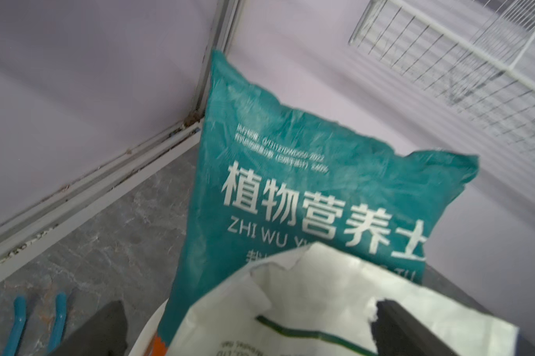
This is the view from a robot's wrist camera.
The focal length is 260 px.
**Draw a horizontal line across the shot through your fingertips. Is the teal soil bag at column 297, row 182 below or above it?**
above

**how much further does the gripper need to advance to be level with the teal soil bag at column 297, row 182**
0.094 m

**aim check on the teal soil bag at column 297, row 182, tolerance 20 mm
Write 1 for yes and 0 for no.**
0

